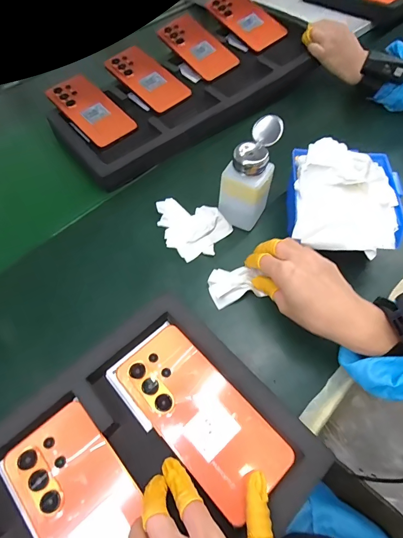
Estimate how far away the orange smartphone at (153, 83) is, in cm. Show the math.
Opposite edges: (118, 53), (176, 105)
Physical size across the line of sight ~ 13.8 cm
Size in pixels = sqrt((176 - 118)**2 + (105 - 53)**2) = 78 px
Focal length ~ 330 px
Distance = focal length * physical size / size in pixels = 330 * 13.8 / 78 = 58.4 cm
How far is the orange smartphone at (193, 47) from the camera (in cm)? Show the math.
Opposite edges: (170, 22), (225, 73)
Physical size across the line of sight ~ 13.9 cm
Size in pixels = sqrt((225 - 170)**2 + (73 - 22)**2) = 75 px
Distance = focal length * physical size / size in pixels = 330 * 13.9 / 75 = 61.2 cm
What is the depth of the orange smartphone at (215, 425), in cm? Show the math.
Opposite edges: (145, 342), (273, 489)
Physical size across the line of sight ~ 18.2 cm
Size in pixels = sqrt((273 - 145)**2 + (489 - 342)**2) = 195 px
Distance = focal length * physical size / size in pixels = 330 * 18.2 / 195 = 30.8 cm
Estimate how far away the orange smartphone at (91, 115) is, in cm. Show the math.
Opposite edges: (60, 82), (120, 138)
Physical size across the line of sight ~ 13.8 cm
Size in pixels = sqrt((120 - 60)**2 + (138 - 82)**2) = 82 px
Distance = focal length * physical size / size in pixels = 330 * 13.8 / 82 = 55.5 cm
